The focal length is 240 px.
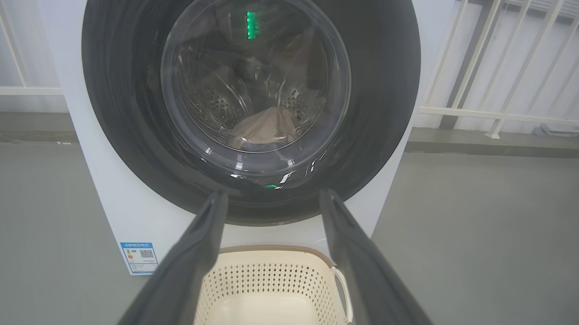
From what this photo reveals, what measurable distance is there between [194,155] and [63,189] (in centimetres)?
73.9

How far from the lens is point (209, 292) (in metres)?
0.499

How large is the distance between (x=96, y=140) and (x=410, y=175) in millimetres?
1118

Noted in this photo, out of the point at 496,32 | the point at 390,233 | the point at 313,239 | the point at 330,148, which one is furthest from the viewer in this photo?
the point at 496,32

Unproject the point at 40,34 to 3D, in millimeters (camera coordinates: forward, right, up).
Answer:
(761, -899, 462)

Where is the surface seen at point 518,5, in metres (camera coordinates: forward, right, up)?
(1.127, 1.148, 0.786)

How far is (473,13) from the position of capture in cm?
115.3

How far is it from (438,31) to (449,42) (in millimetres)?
1084

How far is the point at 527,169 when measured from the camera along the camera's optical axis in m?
1.251

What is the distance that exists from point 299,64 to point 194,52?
0.163 m

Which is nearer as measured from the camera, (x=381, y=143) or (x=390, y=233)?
(x=381, y=143)

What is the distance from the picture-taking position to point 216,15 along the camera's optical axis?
31.5 cm

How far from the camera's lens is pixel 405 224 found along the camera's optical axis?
2.621ft

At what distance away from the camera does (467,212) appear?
885 mm

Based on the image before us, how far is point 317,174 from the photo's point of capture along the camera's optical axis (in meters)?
0.426

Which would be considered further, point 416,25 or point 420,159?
point 420,159

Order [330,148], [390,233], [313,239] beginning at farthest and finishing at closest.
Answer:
[390,233]
[313,239]
[330,148]

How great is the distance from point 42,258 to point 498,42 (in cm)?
206.5

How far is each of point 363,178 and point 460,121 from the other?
1467 millimetres

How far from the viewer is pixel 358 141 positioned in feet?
1.309

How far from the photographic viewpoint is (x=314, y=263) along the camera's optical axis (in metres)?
0.518

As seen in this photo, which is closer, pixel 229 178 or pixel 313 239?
pixel 229 178

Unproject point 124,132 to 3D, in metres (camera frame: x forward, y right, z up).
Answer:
(0.339, -0.244, 0.044)
